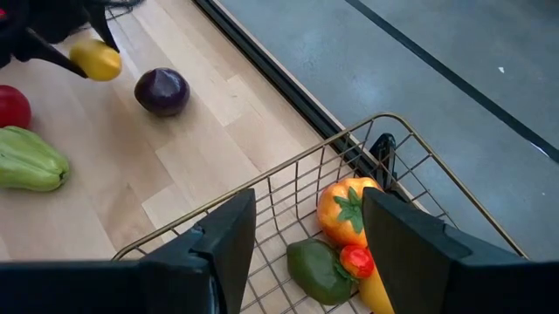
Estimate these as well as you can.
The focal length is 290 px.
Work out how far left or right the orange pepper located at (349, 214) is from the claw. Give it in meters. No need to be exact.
Approximately 0.06 m right.
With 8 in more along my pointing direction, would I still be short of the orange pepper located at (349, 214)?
No
